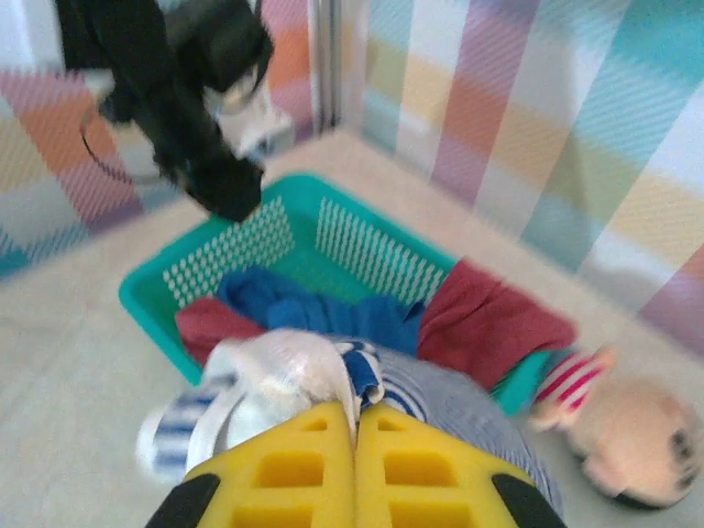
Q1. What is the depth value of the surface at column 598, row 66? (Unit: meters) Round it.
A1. around 0.44 meters

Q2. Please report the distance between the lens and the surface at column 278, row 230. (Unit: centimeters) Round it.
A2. around 54 centimeters

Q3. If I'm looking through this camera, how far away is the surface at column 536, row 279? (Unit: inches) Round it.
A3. around 22 inches

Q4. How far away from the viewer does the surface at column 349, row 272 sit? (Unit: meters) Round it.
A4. around 0.55 meters

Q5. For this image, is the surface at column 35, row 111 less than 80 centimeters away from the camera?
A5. yes

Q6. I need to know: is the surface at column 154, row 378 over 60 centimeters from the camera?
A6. no

